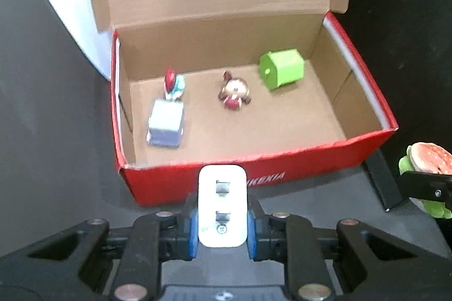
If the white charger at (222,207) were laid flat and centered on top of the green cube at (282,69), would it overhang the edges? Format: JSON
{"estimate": "no"}
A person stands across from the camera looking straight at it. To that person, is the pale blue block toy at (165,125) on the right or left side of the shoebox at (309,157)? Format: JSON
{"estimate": "right"}
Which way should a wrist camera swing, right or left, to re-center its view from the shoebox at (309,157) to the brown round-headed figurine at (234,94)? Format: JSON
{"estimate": "left"}
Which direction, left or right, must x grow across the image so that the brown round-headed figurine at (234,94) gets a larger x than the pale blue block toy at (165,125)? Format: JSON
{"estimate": "right"}
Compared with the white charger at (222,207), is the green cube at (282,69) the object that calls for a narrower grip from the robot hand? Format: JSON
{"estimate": "no"}
